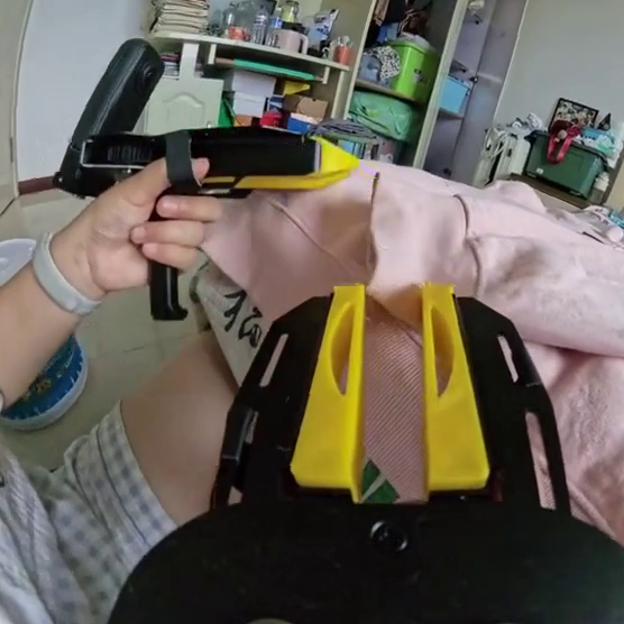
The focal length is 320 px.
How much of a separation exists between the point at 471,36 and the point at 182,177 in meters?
2.713

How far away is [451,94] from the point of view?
6.041ft

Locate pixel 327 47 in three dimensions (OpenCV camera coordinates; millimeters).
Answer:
(-3, -1525, 1475)

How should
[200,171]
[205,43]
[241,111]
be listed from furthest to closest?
[241,111], [205,43], [200,171]

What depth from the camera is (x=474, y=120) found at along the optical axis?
1909 mm

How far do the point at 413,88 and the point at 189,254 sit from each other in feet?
7.180

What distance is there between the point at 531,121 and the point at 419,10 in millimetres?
1148

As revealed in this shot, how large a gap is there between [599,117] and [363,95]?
158.1 cm

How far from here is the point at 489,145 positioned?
5.133ft

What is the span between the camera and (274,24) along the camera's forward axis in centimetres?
122.0

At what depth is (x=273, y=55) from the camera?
1327 mm

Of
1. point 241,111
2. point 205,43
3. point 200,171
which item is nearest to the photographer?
point 200,171

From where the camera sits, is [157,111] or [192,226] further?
[157,111]

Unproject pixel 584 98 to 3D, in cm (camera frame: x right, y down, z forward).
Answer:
(167.1, -140.6, 122.7)

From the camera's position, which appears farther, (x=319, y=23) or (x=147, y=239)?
(x=319, y=23)

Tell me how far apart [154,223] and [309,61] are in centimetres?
173.8

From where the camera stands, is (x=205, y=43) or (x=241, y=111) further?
(x=241, y=111)

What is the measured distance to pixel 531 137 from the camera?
1449 millimetres

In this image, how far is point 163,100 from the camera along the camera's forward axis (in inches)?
47.54

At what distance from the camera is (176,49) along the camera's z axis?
1181 mm

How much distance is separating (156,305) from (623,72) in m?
2.565

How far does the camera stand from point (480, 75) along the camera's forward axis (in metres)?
1.743

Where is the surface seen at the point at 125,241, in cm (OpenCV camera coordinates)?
(-14.1, -4.9, 21.8)
